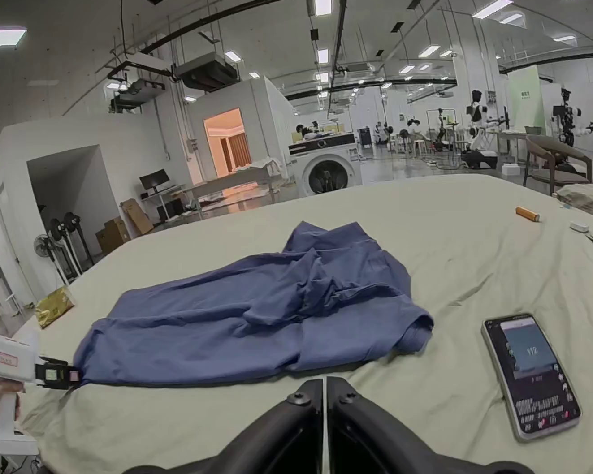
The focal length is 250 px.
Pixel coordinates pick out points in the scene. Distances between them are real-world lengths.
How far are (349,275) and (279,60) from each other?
9576 mm

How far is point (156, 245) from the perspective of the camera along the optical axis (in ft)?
3.41

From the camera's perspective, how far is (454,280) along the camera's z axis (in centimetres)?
32.8

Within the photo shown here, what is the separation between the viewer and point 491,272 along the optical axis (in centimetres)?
31.4

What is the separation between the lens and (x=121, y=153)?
4.99 meters

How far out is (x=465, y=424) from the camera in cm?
14.1

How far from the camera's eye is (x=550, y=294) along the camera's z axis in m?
0.22

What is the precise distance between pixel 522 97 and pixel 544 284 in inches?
231.84

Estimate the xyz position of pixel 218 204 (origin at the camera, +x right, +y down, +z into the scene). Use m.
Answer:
(-1.985, -0.845, 6.282)

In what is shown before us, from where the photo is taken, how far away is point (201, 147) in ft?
22.46

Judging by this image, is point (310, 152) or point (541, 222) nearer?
point (541, 222)

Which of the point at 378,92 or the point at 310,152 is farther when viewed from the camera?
the point at 378,92

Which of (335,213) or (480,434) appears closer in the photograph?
(480,434)

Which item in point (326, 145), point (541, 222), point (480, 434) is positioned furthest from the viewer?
point (326, 145)

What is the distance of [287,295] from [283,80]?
30.729 feet

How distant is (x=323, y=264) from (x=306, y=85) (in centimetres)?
908.6

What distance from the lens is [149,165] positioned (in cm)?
587.7

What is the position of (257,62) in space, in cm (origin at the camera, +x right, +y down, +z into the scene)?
(-149.9, -613.3, 765.3)

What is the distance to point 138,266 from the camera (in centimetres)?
81.3

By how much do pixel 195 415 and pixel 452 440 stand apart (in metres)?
0.26

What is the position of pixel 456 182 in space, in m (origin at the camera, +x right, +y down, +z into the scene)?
(0.633, -0.239, 0.879)

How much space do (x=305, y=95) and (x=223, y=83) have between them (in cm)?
271.1

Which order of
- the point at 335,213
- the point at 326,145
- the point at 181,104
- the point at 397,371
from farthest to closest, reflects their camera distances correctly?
the point at 181,104 → the point at 326,145 → the point at 335,213 → the point at 397,371
